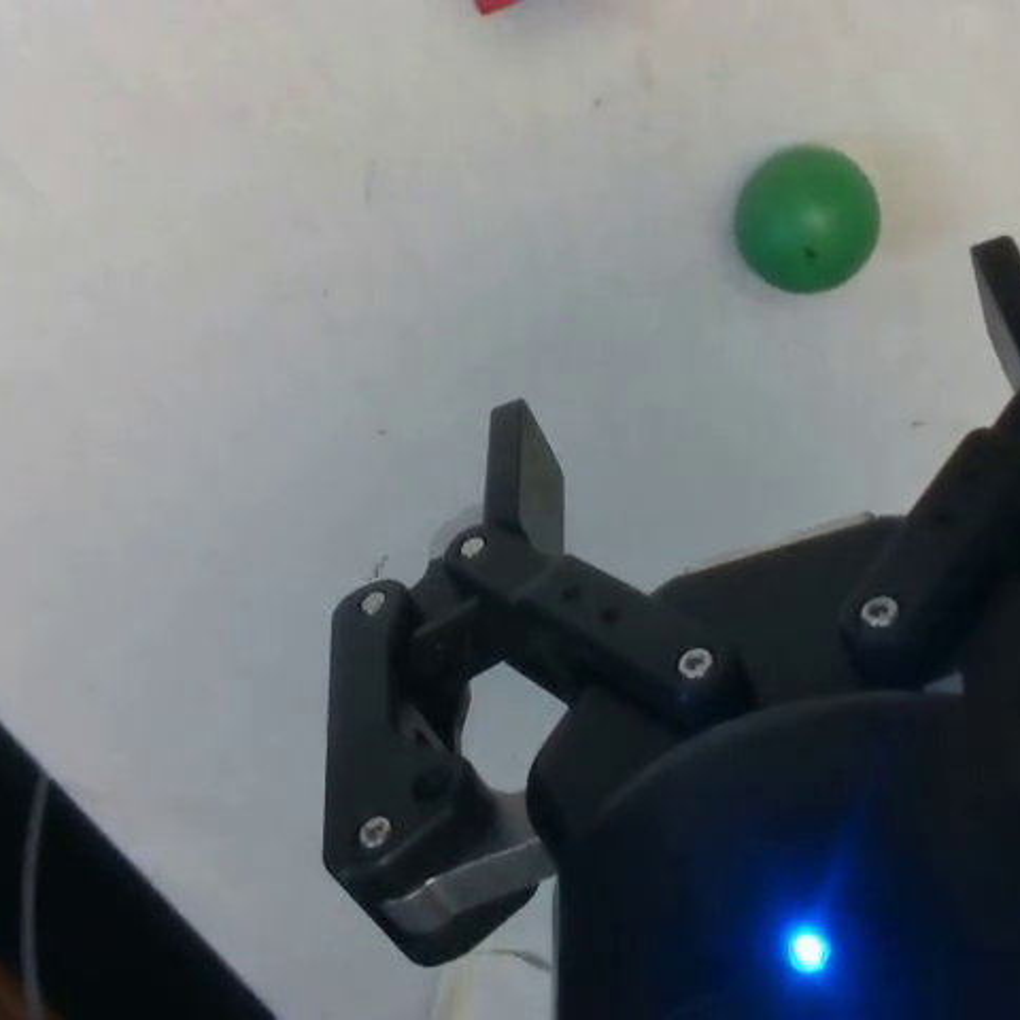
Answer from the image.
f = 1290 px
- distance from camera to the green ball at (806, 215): 15 inches
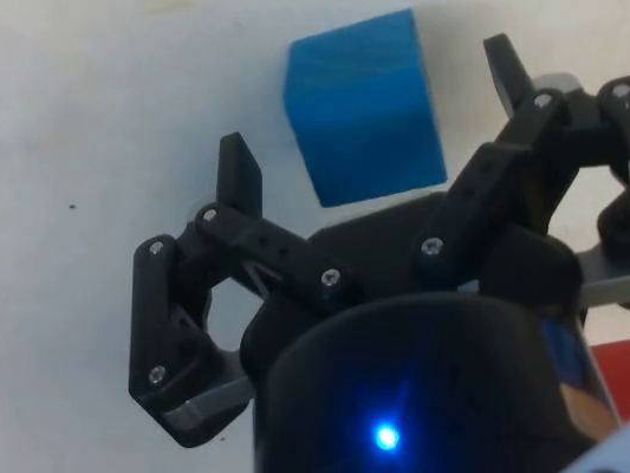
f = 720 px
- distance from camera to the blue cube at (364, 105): 10 inches
